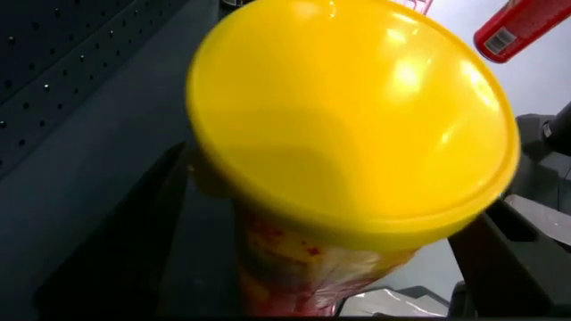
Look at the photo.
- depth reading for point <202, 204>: 27.8 cm.
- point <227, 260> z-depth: 25.4 cm.
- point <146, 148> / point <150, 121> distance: 4.0 cm.
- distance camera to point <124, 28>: 37.1 cm.
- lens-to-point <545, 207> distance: 38.3 cm.
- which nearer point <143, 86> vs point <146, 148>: Point <146, 148>.
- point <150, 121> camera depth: 33.7 cm.
